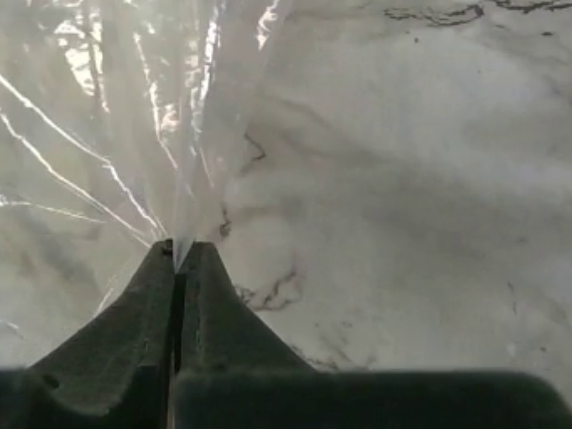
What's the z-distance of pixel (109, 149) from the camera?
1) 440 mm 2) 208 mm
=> 2)
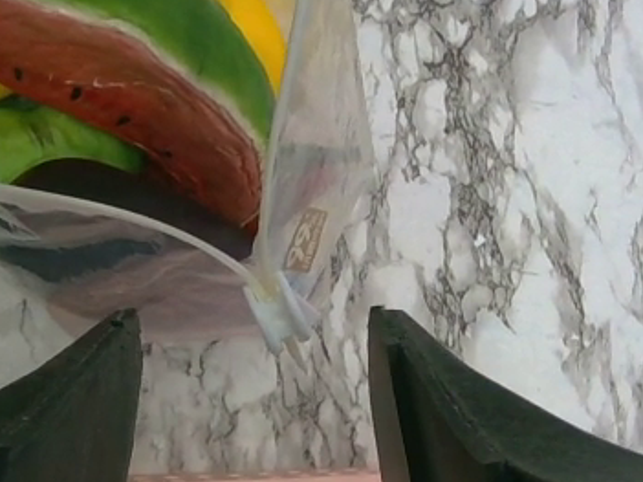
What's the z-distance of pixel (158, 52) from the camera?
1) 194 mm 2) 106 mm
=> 1)
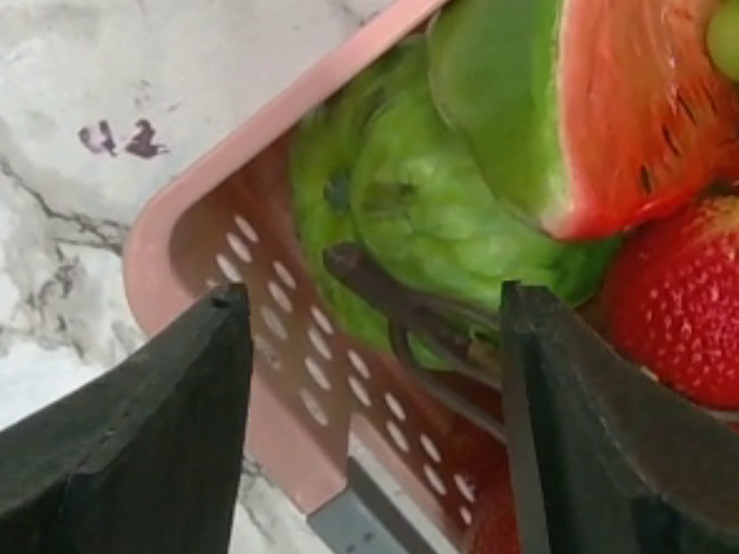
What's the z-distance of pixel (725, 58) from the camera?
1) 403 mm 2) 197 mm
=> 2)
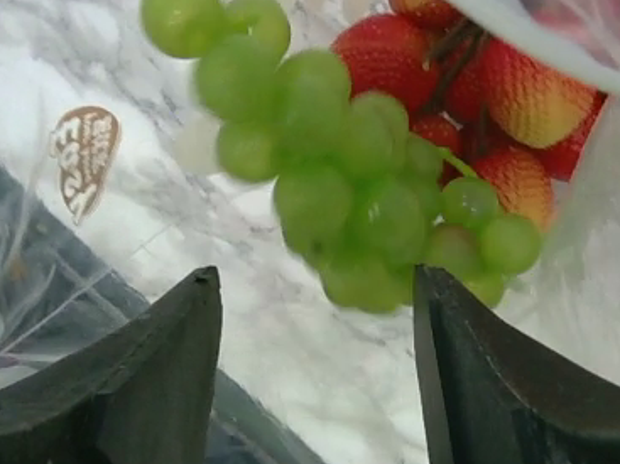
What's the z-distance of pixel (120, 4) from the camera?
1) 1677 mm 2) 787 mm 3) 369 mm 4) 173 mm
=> 3)
